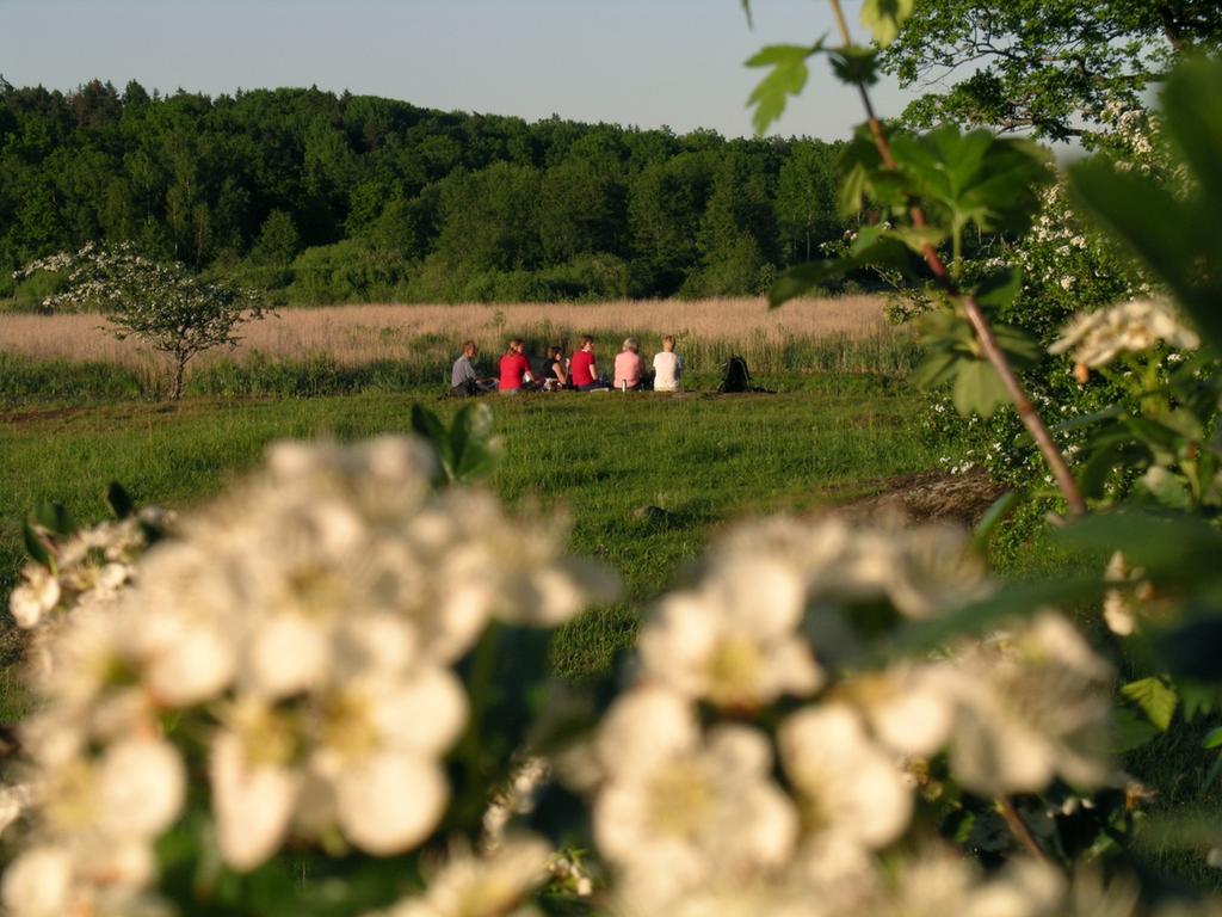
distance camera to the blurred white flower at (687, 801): 15 centimetres
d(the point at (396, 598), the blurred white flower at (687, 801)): 3 centimetres
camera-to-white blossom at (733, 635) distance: 15 centimetres
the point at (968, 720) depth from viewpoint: 15 centimetres
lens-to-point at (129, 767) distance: 15 centimetres
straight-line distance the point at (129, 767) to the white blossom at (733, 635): 5 centimetres
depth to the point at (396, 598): 15 centimetres
